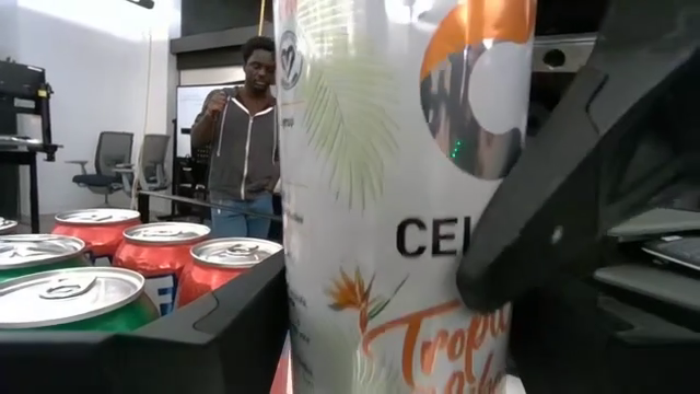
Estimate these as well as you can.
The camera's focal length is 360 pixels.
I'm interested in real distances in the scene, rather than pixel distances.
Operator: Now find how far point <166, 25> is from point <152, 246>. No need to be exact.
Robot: Roughly 4.57 meters
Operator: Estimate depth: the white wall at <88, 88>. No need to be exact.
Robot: Roughly 3.44 meters
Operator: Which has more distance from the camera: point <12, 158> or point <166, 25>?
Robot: Point <166, 25>
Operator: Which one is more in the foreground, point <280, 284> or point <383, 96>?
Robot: Point <383, 96>
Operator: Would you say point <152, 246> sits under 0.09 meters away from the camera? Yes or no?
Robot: No
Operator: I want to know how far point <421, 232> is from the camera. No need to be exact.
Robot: Roughly 0.06 meters
